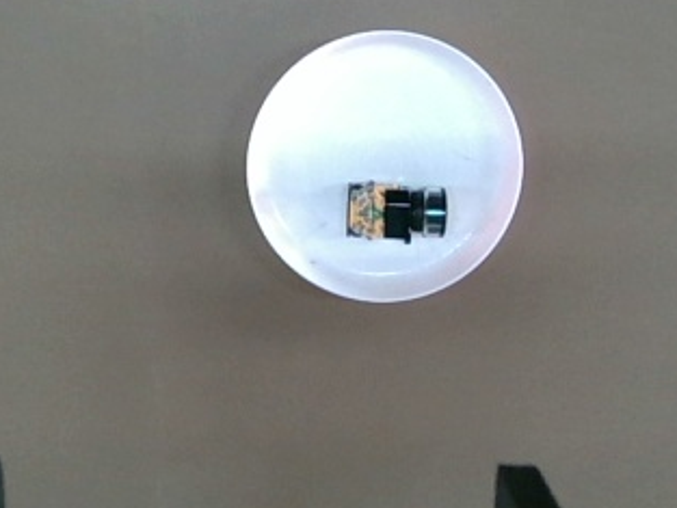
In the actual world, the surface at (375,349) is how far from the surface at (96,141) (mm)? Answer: 247 mm
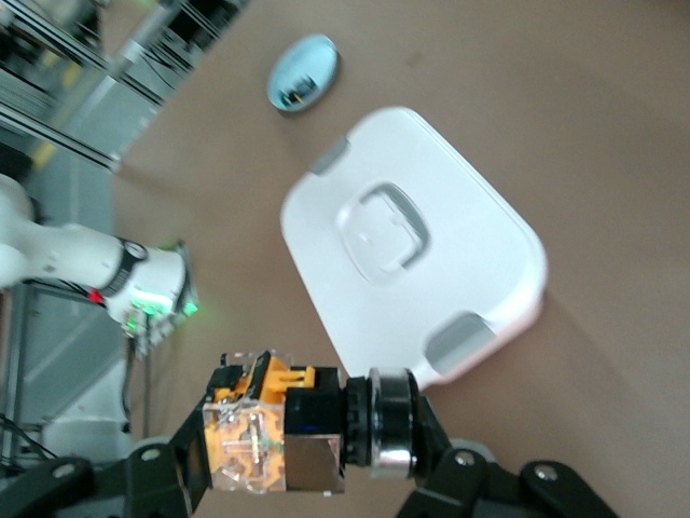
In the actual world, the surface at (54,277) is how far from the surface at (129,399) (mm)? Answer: 328 mm
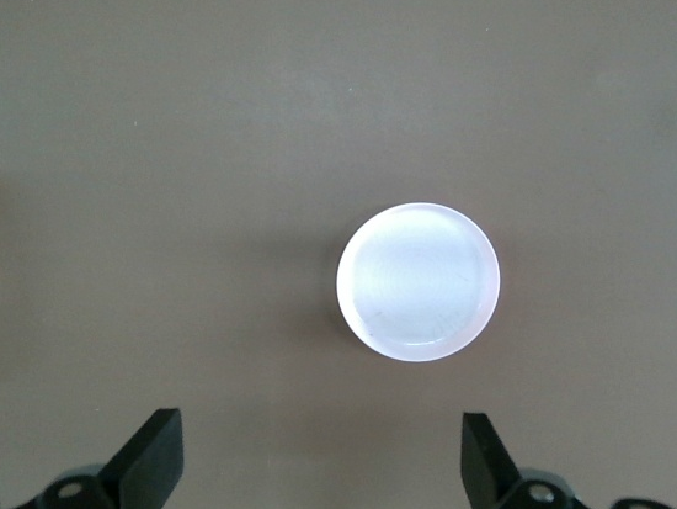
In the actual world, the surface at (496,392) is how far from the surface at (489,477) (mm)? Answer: 500 mm
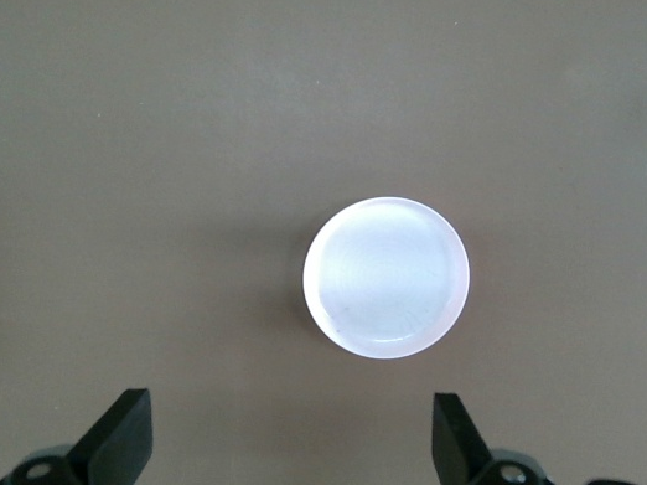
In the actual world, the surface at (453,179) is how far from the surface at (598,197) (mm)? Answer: 169 mm
